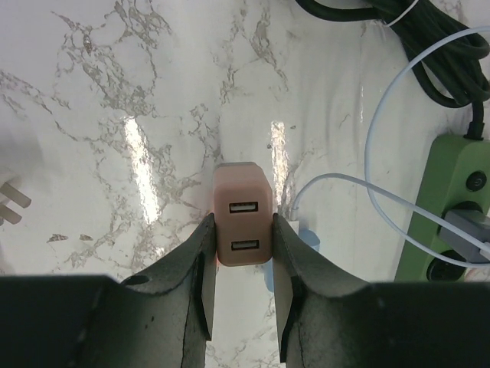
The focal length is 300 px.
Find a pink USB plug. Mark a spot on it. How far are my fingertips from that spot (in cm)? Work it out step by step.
Where the fingertips would meet: pixel (246, 222), depth ~ 14.9 cm
Pink USB plug: pixel (242, 192), depth ~ 12.7 cm
Ahead = object depth - fingertip depth = 12.7 - 14.9 = -2.2 cm
Right of the fingertips ~ -0.1 cm
Down from the fingertips ~ -1.6 cm
Total distance = sqrt(ahead**2 + right**2 + down**2) = sqrt((-2.2)**2 + (-0.1)**2 + (-1.6)**2) = 2.7 cm
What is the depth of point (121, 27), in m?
0.185
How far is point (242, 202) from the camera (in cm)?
12.8
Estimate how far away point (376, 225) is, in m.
0.267
